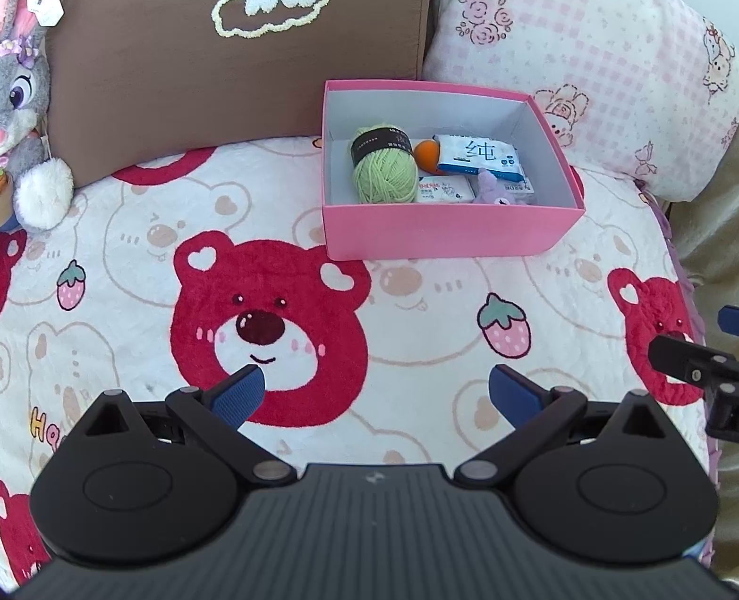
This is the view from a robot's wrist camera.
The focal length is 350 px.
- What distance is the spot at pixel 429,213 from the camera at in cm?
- 32.4 centimeters
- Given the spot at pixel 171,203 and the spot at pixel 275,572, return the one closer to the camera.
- The spot at pixel 275,572
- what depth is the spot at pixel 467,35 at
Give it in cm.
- 34.7 centimeters
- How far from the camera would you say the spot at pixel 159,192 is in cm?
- 43.0 centimeters
